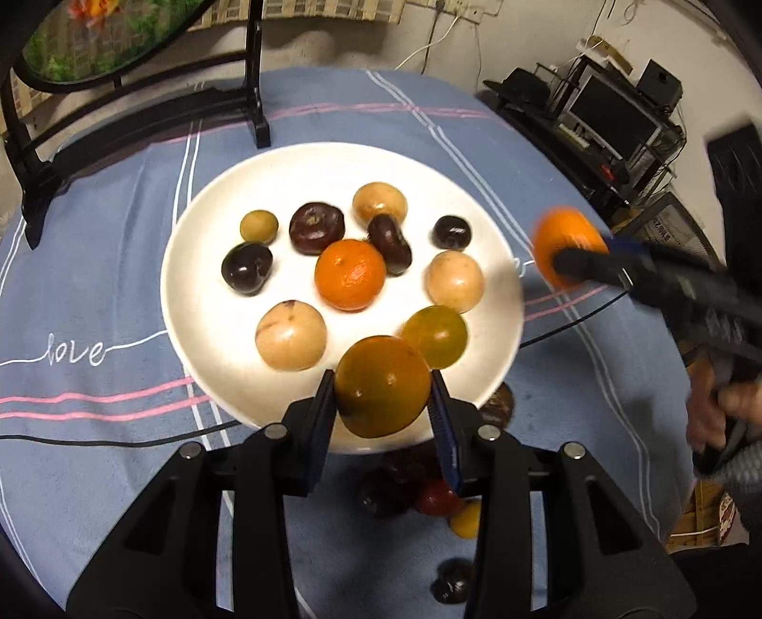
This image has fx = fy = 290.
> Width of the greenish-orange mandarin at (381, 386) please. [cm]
approx. 3.6 cm
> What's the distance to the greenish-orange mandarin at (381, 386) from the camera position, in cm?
approx. 9.9 cm
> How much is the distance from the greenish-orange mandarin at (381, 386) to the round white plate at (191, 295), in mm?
approx. 139 mm
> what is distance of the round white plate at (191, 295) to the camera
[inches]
approx. 6.3 in
